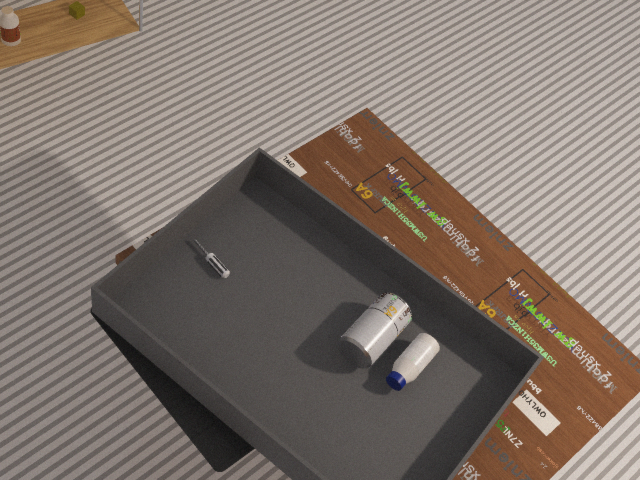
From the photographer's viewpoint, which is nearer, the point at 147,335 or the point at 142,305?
the point at 147,335

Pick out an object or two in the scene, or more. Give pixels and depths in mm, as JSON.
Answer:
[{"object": "can", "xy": [375, 330], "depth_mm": 1526}, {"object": "bottle", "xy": [412, 361], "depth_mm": 1531}]

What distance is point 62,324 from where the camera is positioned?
2.218 metres

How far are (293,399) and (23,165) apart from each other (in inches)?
49.64

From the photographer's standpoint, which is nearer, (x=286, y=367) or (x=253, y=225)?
(x=286, y=367)

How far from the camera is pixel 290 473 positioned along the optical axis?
1425 millimetres

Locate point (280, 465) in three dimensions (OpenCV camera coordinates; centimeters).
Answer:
(-5.9, 33.4, 143.1)

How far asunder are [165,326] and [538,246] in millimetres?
1330

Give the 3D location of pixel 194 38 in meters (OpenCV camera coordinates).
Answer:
(-0.364, -0.585, 2.803)

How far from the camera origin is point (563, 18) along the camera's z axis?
3.125 m

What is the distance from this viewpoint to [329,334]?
5.195ft

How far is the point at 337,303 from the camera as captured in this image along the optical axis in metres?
1.620

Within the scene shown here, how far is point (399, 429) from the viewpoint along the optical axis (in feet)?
4.946

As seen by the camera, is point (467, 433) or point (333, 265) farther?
point (333, 265)

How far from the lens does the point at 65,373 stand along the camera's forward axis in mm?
2151

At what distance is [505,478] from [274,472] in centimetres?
73.2

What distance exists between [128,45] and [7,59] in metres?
0.333

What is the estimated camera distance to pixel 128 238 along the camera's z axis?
2.379m
